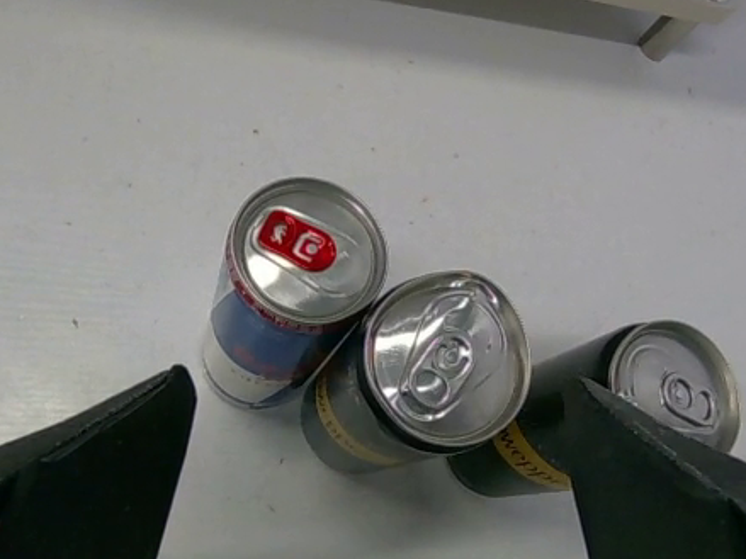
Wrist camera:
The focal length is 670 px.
- Please say if the dark can at <660, 366> is on the left or right of the tool.
- right
- gripper pushed 30 millimetres where it points... still short of the dark can at <660, 366>?
- yes
